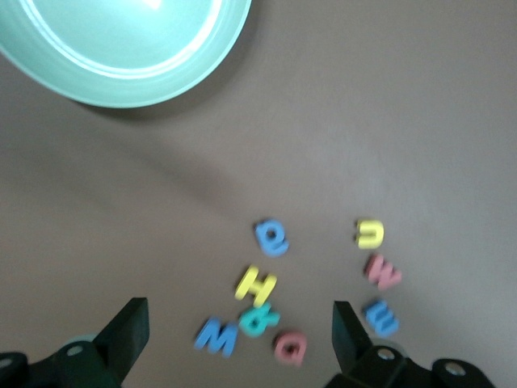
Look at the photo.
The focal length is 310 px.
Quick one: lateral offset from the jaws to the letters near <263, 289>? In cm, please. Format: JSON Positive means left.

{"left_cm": -1.3}

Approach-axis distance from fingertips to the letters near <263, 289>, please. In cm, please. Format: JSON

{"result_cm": 13.0}

